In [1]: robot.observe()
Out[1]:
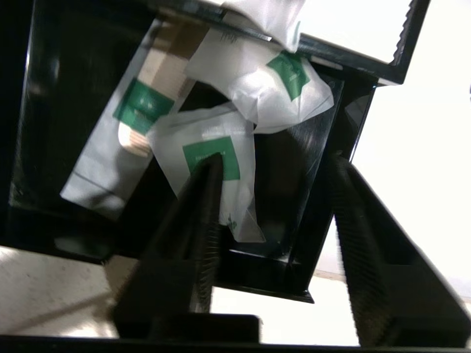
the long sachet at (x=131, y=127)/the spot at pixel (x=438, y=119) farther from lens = The spot at pixel (x=438, y=119).
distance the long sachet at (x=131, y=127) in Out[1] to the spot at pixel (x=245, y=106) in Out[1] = 2.8 inches.
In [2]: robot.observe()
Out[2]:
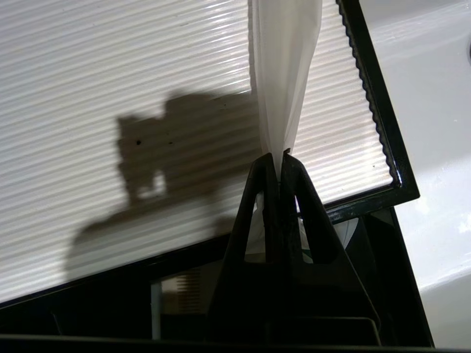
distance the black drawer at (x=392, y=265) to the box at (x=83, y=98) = 7.2 inches.
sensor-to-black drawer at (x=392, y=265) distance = 7.0 inches.
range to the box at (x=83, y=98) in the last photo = 5.7 inches.
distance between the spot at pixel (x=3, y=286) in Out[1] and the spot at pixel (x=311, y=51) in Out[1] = 10.3 inches.
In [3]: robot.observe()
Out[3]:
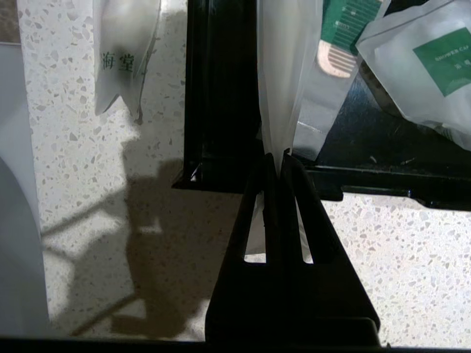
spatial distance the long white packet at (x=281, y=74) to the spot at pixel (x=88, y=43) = 5.0 inches.
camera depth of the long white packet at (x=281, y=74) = 5.3 inches.
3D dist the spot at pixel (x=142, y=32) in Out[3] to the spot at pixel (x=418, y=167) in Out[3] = 7.1 inches.
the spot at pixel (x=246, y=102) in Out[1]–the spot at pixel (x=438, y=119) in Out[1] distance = 12.6 inches.
